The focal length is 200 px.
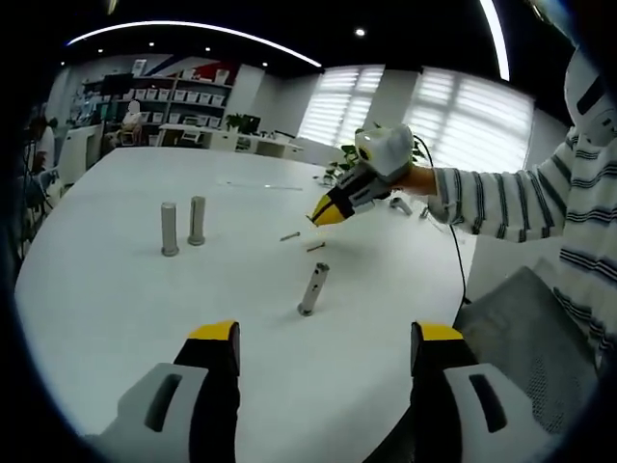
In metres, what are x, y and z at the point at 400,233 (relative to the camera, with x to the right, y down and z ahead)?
(0.250, -0.006, 0.610)

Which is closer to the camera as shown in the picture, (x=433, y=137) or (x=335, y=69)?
(x=433, y=137)

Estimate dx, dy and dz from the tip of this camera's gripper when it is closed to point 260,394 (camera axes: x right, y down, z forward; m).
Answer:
(-0.050, 0.063, 0.002)

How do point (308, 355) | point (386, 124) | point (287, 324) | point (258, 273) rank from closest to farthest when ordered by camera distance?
point (308, 355)
point (287, 324)
point (258, 273)
point (386, 124)

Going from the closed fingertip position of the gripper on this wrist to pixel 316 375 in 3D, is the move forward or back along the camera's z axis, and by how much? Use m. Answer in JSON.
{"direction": "forward", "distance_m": 0.033}

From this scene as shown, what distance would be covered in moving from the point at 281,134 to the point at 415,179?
156.78 inches

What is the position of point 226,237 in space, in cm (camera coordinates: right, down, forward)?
(-14.5, 0.3, 28.7)

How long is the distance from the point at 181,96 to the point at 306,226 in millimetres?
5216

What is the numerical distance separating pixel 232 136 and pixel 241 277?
2988 millimetres

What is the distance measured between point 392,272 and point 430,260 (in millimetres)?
201

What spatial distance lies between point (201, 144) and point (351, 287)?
4421 mm

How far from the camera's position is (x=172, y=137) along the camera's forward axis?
128.69 inches

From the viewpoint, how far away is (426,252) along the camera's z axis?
543 mm

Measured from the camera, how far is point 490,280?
1676 millimetres

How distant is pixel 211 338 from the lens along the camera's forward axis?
7.6cm

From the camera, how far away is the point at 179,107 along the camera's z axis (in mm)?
3166

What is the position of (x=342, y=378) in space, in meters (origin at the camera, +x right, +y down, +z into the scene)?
(0.019, 0.129, 0.152)

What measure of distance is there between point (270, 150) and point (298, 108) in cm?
147.5

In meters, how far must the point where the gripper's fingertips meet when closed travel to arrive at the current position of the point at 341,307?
0.131

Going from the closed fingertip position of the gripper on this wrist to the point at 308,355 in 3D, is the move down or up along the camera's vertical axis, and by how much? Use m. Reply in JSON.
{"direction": "down", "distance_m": 0.053}

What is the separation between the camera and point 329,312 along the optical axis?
0.227 m

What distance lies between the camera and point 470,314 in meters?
0.273

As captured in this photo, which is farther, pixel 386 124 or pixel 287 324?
pixel 386 124

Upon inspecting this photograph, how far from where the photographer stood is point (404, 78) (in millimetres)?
2172

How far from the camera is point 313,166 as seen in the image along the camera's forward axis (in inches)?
52.77

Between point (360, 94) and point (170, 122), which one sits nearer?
point (360, 94)

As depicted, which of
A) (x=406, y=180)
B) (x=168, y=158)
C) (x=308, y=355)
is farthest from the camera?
(x=168, y=158)
